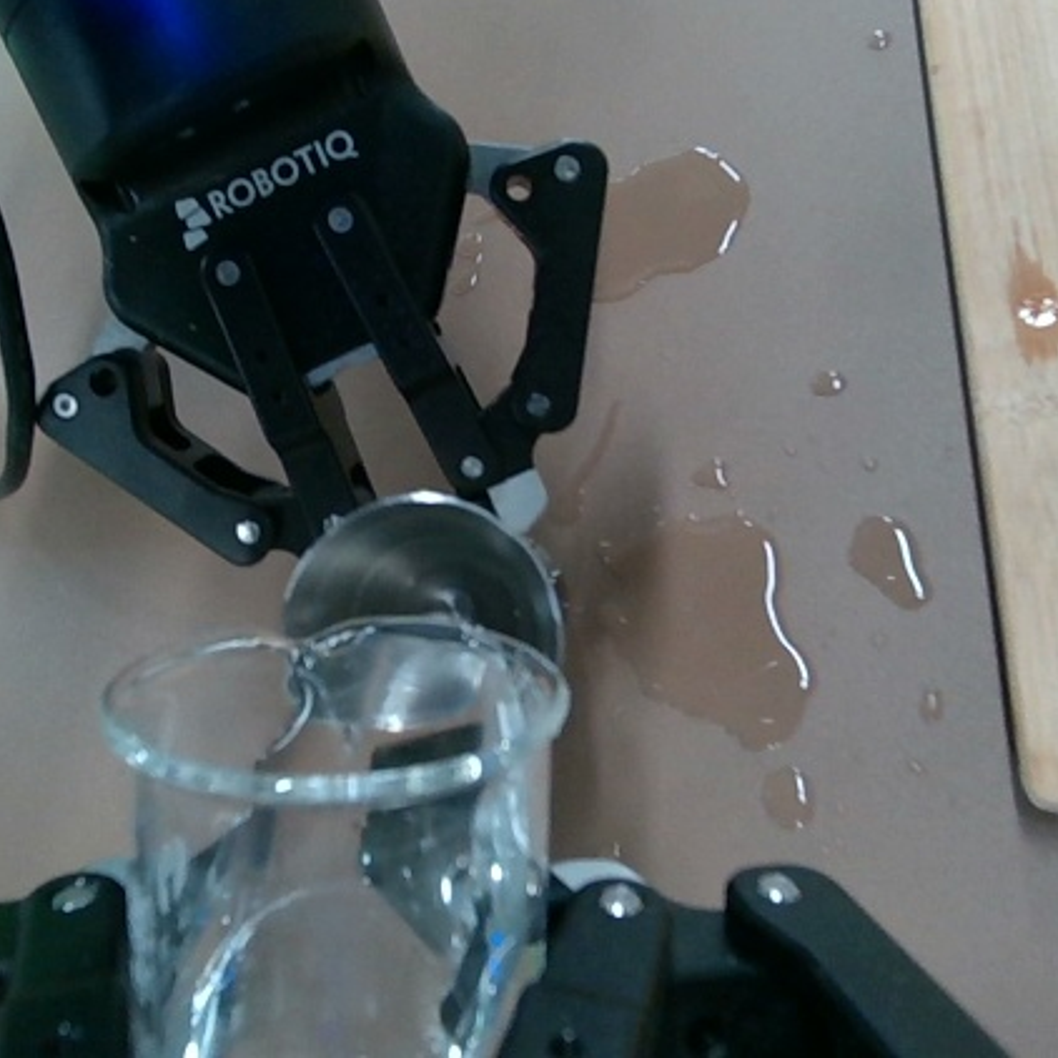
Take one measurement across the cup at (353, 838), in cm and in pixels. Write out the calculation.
Real size ≈ 4.5 cm
Edges: (139, 838), (545, 838)
Size in the image = 545 − 139 = 406 px
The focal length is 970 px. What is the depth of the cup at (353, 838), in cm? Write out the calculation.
Distance from the camera = focal length × real size ÷ size in the image = 970 × 4.5 ÷ 406 = 10.8 cm
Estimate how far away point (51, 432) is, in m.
0.214
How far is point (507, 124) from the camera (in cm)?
38.4
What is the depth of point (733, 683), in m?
0.258
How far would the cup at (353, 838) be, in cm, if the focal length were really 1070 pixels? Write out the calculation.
Distance from the camera = focal length × real size ÷ size in the image = 1070 × 4.5 ÷ 406 = 11.9 cm
